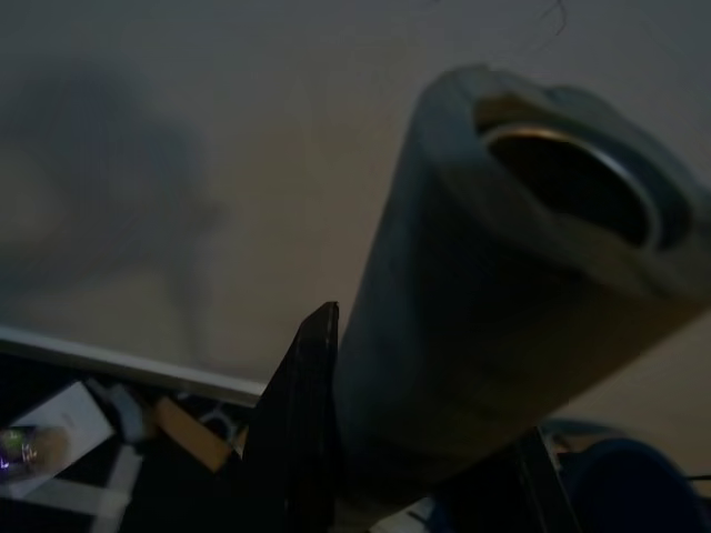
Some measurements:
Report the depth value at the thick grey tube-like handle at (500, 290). Along the camera's viewing axis, the thick grey tube-like handle at (500, 290) is 46 mm out.
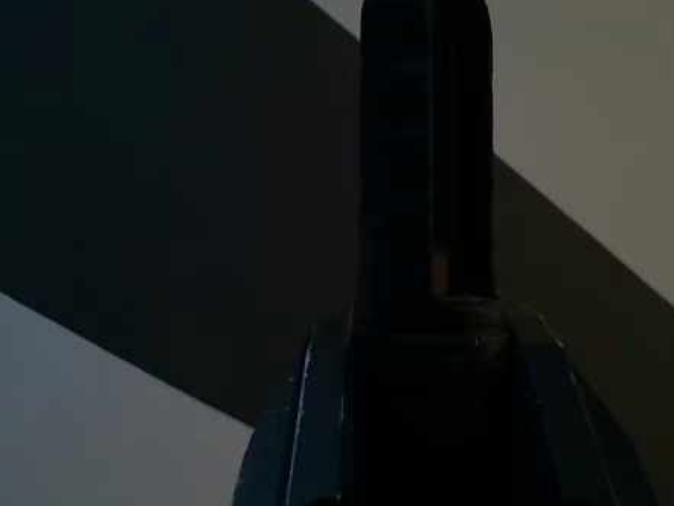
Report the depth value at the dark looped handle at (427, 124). Along the camera's viewing axis, the dark looped handle at (427, 124) is 78 mm out.
